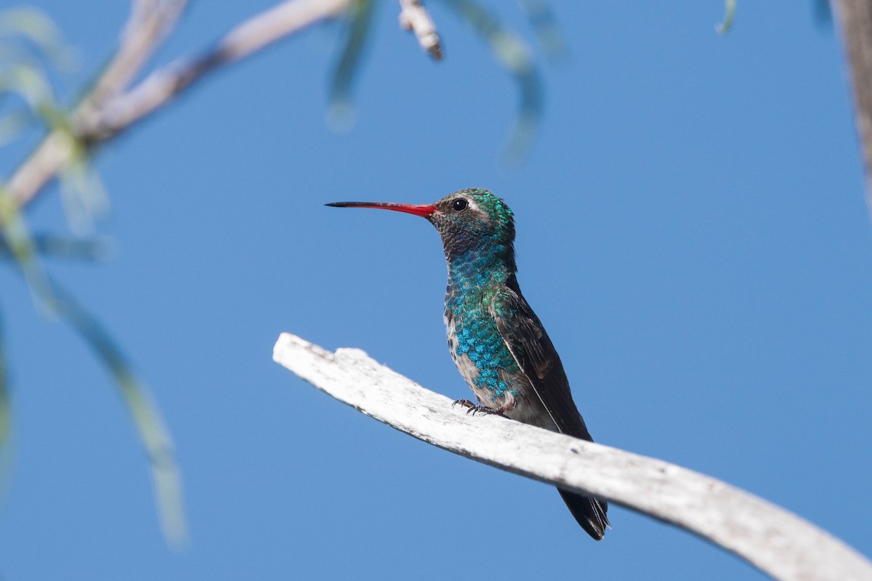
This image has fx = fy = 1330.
Prompt: How much is the distance from the hummingbird at pixel column 500, row 327 to the spot at pixel column 447, row 218? [centimetres] Format: JSON
Response: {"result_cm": 2.7}

Prompt: Between the spot at pixel column 487, row 343 and the spot at pixel column 852, row 38, which is nearer the lens? Format: JSON
Response: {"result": "spot at pixel column 852, row 38"}

Prompt: how far the spot at pixel column 852, row 38 from the spot at pixel column 487, row 343
[centimetres] Format: JSON
Response: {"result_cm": 11.2}

Prompt: How much distance separates the camera from the hummingbird at pixel column 500, row 327? [centimetres] Format: JSON
Response: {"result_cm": 23.7}

Prompt: What is the depth value of the spot at pixel column 462, row 309? [centimetres] Format: JSON
Response: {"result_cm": 24.1}

Prompt: What's the camera's distance to the spot at pixel column 447, row 218? [centimetres] Format: JSON
Response: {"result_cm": 25.2}

